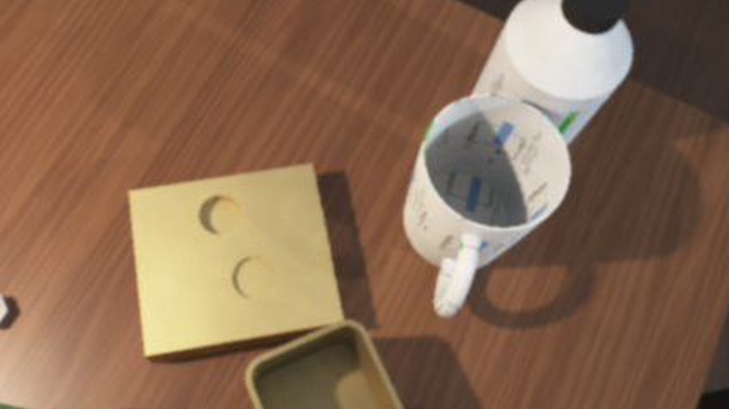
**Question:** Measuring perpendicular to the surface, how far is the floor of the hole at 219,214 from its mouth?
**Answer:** approximately 9 mm

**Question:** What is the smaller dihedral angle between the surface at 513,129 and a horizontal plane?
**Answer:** approximately 87°

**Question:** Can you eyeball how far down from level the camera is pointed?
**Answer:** approximately 69°

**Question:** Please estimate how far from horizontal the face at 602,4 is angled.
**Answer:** approximately 0°

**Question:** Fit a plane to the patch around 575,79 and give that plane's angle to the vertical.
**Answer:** approximately 37°

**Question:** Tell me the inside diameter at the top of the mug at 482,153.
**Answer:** approximately 74 mm

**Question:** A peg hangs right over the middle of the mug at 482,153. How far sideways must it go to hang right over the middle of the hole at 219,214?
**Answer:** approximately 147 mm

